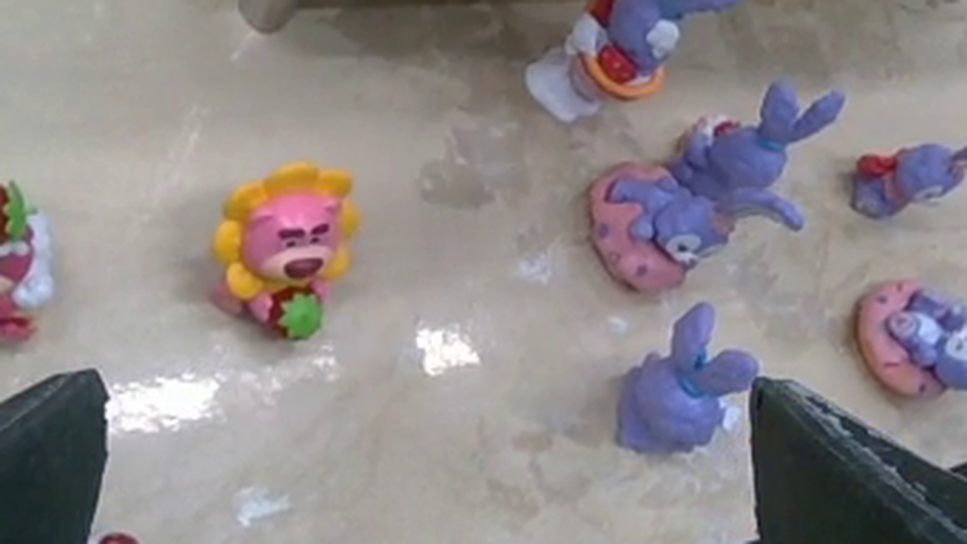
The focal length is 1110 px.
<question>If this image were split down the middle into two tiles, which tile would lack the small purple long-eared plastic bunny at 670,412, left or right? Answer in JSON.</question>
<answer>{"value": "left"}</answer>
<question>Would cropping away the right half of the photo leave the small purple long-eared plastic bunny at 670,412 in it? Answer in JSON.</question>
<answer>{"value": "no"}</answer>
